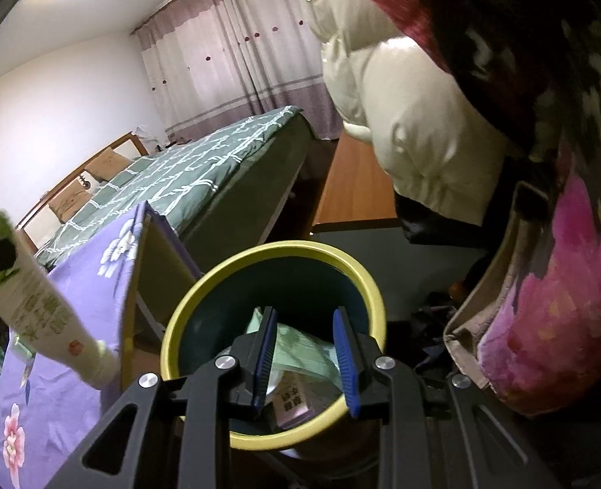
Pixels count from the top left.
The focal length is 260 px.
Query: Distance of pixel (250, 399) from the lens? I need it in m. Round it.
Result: 0.06 m
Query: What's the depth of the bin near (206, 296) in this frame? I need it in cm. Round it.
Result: 30 cm
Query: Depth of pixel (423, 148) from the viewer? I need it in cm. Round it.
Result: 13 cm
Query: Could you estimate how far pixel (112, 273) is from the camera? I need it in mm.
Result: 298 mm
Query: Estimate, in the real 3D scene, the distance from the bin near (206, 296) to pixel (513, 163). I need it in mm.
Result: 335 mm
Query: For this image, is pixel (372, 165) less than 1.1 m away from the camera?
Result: yes
